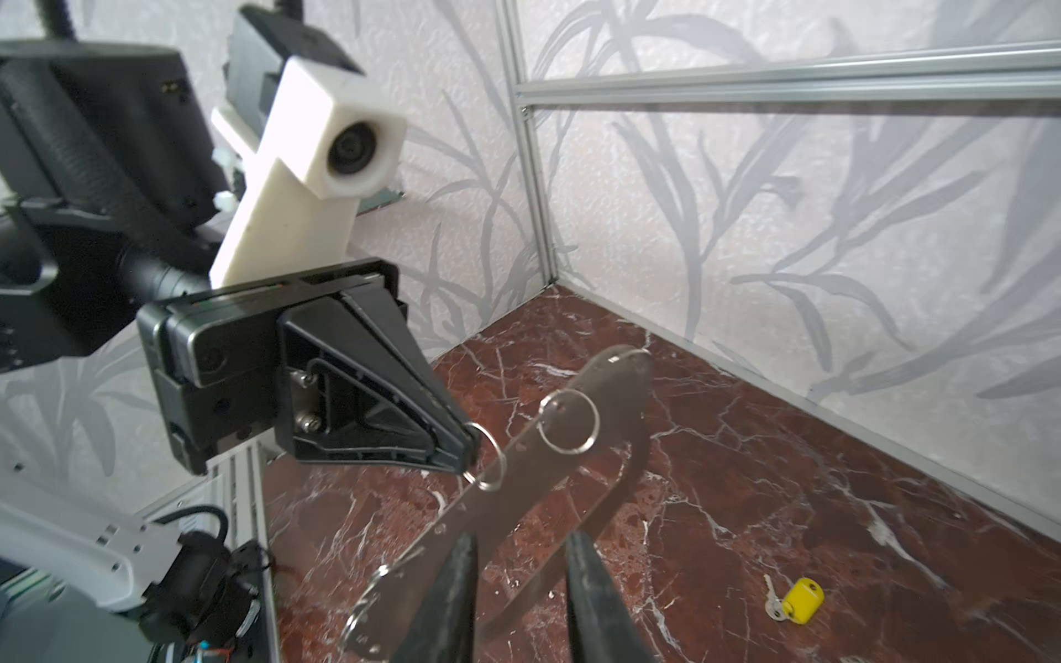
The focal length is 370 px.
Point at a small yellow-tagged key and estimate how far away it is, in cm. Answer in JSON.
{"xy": [804, 597], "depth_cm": 37.6}
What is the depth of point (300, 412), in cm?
14.8
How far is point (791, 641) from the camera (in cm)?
35.7
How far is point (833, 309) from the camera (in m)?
0.480
